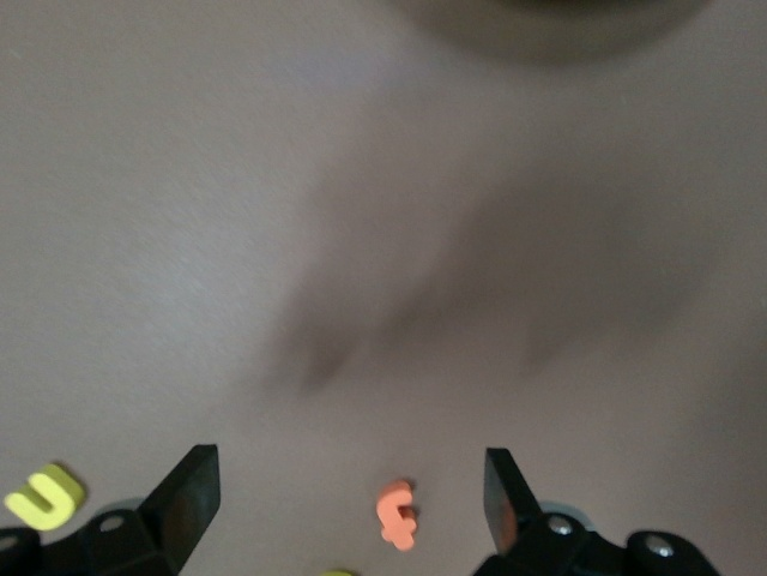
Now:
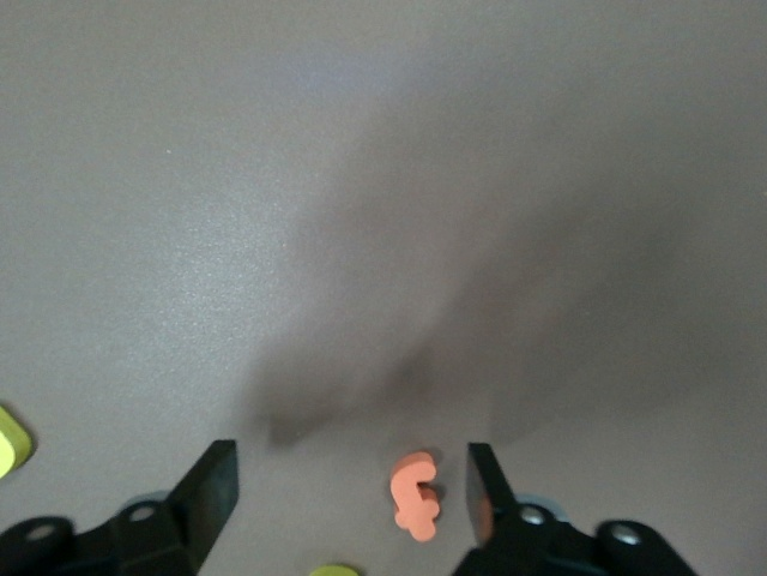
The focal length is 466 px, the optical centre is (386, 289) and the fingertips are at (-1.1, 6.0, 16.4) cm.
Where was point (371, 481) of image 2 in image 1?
[361, 505]
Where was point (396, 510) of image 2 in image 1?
[381, 527]
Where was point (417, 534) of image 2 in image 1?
[399, 545]
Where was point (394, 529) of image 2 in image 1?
[381, 541]
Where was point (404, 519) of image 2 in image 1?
[388, 533]
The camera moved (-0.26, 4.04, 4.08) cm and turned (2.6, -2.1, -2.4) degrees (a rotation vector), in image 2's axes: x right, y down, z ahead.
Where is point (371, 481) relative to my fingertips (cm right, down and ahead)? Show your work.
In image 1: (361, 505)
Lens distortion: small
Without the rotation = (361, 505) rotated by (-2.6, 2.1, 2.4) degrees = (368, 530)
Parallax in y = 530 - 481 = 49 px
Pixels from centre = 530 - 289 = 241 px
Depth = (focal length * move down - pixels from centre * move ahead) / parallax = (466 * 4.04 - 241 * 4.08) / 49 = (1882.64 - 983.28) / 49 = 899.36 / 49 = 18.4 cm
Right of the camera = (x - centre x) * depth / focal length = (371 - 386) * 18.4 / 466 = -0.6 cm
Down from the camera = (y - centre y) * depth / focal length = (481 - 289) * 18.4 / 466 = 7.6 cm
From the fingertips = (right, down, depth) - fingertips = (-0.6, 7.6, 18.4) - (-1.1, 6.0, 16.4) = (0.5, 1.6, 2.0) cm
Between the fingers? no
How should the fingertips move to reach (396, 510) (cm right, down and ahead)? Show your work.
In image 1: (381, 527)
Lens distortion: small
Without the rotation = (381, 527) rotated by (-2.6, 2.1, 2.4) degrees = (388, 554)
Parallax in y = 554 - 510 = 44 px
Pixels from centre = 554 - 289 = 265 px
Depth = (focal length * move down - pixels from centre * move ahead) / parallax = (466 * 4.04 - 265 * 4.08) / 44 = (1882.64 - 1081.2) / 44 = 801.44 / 44 = 18.2 cm
Right of the camera = (x - centre x) * depth / focal length = (396 - 386) * 18.2 / 466 = 0.4 cm
Down from the camera = (y - centre y) * depth / focal length = (510 - 289) * 18.2 / 466 = 8.6 cm
From the fingertips = (right, down, depth) - fingertips = (0.4, 8.6, 18.2) - (-1.1, 6.0, 16.4) = (1.5, 2.6, 1.8) cm
Between the fingers? no
